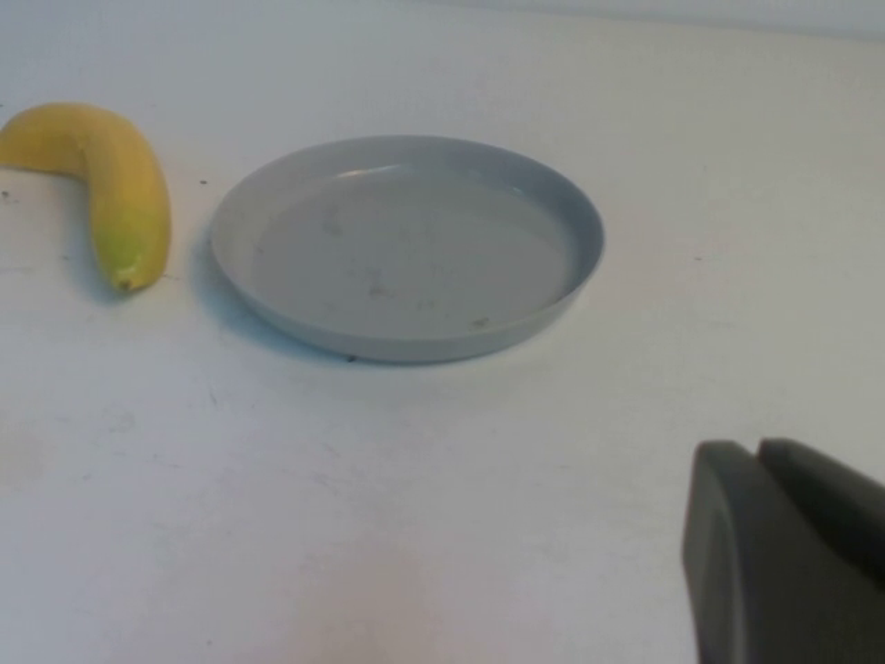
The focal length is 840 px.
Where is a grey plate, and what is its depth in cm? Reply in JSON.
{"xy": [407, 241], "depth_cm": 43.4}
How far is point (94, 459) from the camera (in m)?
0.315
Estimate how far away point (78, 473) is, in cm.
30.9
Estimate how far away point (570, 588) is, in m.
0.277
